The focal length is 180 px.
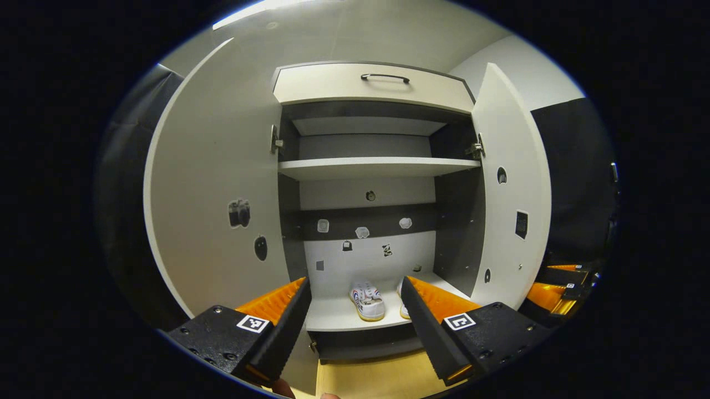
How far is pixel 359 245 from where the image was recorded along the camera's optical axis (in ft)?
1.899

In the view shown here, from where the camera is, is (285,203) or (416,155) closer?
(285,203)

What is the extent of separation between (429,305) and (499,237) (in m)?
0.320

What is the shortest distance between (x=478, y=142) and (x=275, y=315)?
48.4cm

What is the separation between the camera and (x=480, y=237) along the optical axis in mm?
346

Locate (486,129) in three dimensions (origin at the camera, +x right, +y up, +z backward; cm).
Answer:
(29.9, 18.5, -29.0)

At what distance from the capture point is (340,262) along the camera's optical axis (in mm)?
577

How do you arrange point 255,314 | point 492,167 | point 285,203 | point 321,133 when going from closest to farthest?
1. point 255,314
2. point 492,167
3. point 285,203
4. point 321,133

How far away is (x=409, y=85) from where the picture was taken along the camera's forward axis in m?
0.316

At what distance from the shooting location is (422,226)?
579mm

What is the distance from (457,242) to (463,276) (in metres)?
0.118

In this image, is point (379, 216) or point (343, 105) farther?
point (379, 216)

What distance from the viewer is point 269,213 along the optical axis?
10.84 inches

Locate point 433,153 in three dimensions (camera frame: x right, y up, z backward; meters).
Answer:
(0.275, 0.190, -0.561)

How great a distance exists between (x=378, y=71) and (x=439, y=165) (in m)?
0.298

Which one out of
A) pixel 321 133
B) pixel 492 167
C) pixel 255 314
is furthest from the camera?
pixel 321 133

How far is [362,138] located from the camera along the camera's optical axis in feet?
1.911

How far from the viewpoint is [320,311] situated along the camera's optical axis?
0.397m

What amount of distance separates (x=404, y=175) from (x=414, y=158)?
0.187m

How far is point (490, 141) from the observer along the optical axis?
28.9 centimetres

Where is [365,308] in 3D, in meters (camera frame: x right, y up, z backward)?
(0.024, -0.298, -0.357)

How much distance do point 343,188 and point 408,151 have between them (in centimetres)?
27.4

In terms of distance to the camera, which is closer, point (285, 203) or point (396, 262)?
point (285, 203)
